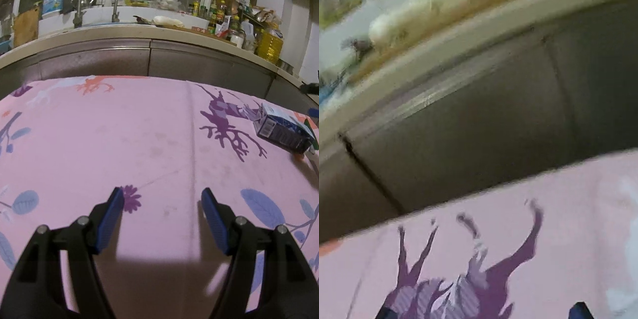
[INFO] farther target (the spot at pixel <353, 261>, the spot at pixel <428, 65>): the spot at pixel <428, 65>
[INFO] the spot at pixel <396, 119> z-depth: 49.4 centimeters
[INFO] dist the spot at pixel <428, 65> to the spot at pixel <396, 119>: 10.4 centimeters
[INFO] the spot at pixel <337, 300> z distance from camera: 29.6 centimeters
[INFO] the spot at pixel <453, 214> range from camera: 31.6 centimeters
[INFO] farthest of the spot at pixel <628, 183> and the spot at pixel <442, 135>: the spot at pixel <442, 135>
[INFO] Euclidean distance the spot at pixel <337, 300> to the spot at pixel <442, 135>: 32.2 centimeters
